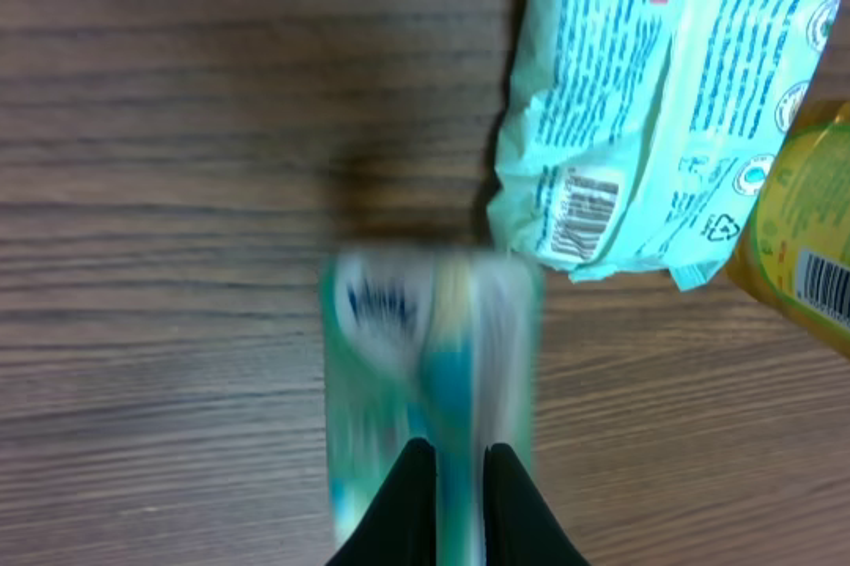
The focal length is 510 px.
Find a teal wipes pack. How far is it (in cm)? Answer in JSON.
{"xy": [660, 84], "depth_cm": 12.2}
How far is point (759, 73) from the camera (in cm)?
12.4
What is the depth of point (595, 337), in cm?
18.4
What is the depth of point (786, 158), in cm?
14.2
